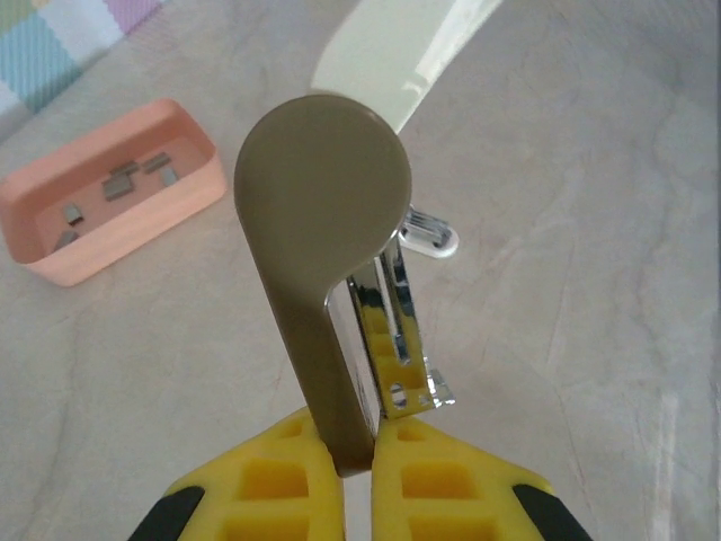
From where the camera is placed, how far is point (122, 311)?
13.66 inches

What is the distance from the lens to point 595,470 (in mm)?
241

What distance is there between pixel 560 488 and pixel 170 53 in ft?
2.066

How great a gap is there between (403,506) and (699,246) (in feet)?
1.145

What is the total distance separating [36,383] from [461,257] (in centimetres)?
32.7

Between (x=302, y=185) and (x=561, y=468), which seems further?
(x=561, y=468)

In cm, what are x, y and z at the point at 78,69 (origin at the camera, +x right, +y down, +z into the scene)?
(-36.0, -26.5, 57.1)

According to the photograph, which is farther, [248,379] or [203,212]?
[203,212]

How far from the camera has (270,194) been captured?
0.211ft

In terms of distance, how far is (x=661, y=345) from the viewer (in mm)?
274

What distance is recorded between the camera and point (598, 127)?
0.388 m

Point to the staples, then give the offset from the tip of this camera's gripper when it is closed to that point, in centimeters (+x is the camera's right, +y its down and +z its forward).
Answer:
(118, 186), offset (-22.8, -11.8, 33.2)

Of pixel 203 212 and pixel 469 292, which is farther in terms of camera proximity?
pixel 203 212

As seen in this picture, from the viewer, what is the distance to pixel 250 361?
12.12 inches

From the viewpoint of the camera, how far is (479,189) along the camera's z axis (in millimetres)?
367

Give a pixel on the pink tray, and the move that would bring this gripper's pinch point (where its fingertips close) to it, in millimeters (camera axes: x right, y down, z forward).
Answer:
(135, 242), offset (-187, -60, 282)

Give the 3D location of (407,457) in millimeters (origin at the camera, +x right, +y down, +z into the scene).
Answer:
(9, 30, 71)

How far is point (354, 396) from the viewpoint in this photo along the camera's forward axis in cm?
7.3

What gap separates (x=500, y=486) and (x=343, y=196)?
0.047 m
